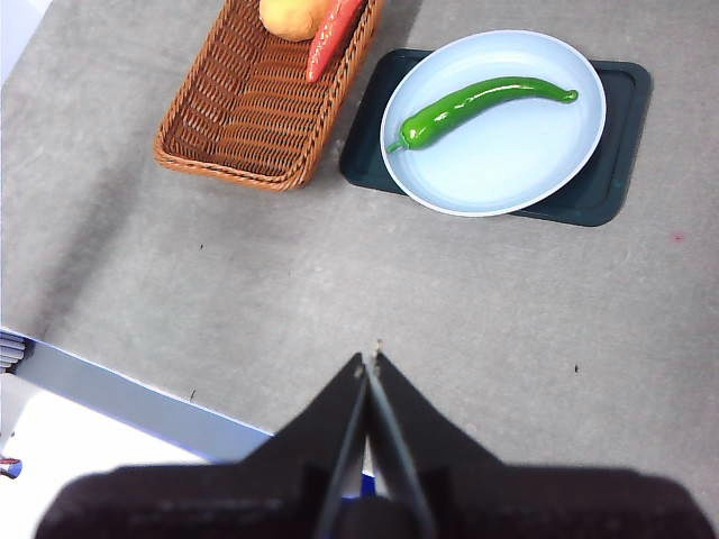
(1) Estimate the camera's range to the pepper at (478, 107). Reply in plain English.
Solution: Seen from the camera, the pepper at (478, 107) lies at a depth of 47.2 centimeters.
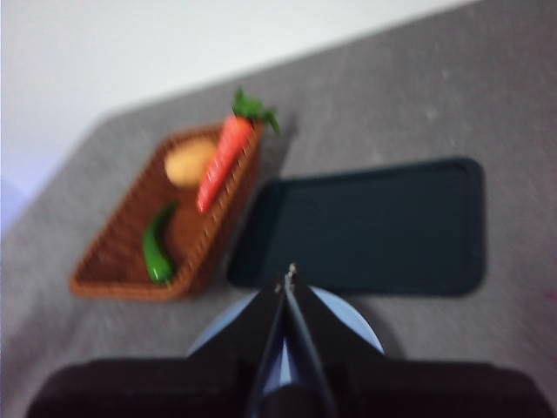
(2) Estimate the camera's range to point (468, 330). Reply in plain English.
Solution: Seen from the camera, point (468, 330) lies at a depth of 30.8 centimeters.
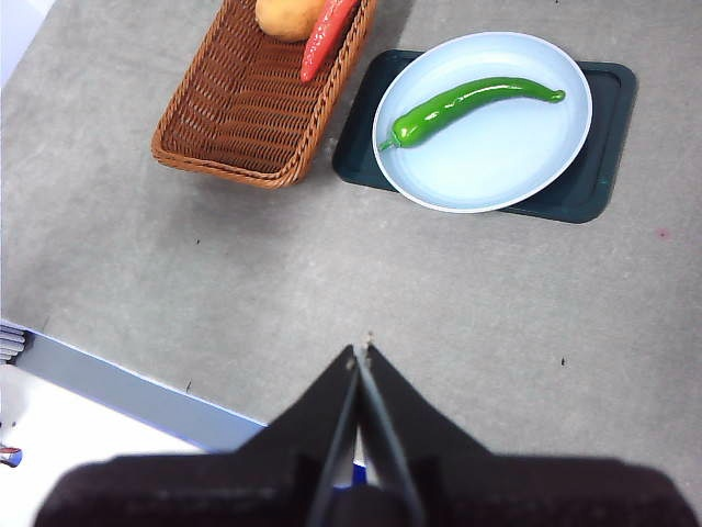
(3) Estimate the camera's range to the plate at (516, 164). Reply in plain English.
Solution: Seen from the camera, the plate at (516, 164) lies at a depth of 45.5 centimeters.
